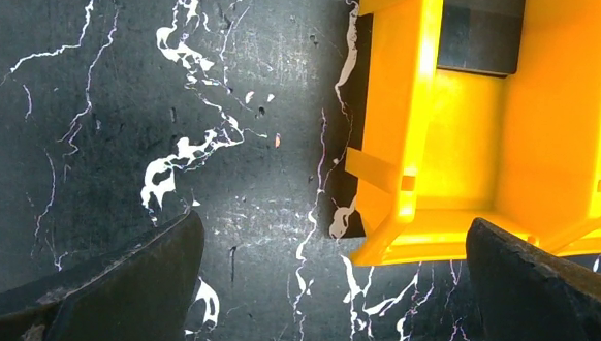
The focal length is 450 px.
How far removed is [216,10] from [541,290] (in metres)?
0.21

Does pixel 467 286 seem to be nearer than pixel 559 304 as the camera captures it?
No

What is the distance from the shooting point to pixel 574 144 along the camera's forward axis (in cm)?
23.0

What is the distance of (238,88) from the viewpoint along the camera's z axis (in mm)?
246

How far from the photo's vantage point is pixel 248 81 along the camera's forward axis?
0.809 ft

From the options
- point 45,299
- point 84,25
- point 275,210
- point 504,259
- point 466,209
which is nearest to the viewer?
point 45,299

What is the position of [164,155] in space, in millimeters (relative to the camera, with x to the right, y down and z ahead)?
(-71, -8, 243)

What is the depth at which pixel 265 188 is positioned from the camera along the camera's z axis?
258 millimetres

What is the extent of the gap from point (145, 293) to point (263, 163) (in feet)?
0.49

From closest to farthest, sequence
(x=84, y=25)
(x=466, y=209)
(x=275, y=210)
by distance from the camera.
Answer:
(x=84, y=25), (x=275, y=210), (x=466, y=209)

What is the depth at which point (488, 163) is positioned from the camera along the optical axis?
0.29 meters

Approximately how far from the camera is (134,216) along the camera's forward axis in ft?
0.80

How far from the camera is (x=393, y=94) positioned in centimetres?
20.9

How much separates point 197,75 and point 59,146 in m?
0.08

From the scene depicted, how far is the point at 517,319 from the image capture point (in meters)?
0.10

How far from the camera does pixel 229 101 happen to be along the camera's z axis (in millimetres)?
246

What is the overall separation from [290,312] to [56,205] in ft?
0.46

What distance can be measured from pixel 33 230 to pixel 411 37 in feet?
0.68

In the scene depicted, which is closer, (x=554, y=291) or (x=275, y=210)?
(x=554, y=291)

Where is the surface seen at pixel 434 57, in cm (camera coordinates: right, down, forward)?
(5.7, -4.8, 18.5)

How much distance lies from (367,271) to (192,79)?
155 mm

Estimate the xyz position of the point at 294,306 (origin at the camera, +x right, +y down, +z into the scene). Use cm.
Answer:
(-0.3, 8.3, 27.4)

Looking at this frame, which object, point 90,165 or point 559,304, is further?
point 90,165
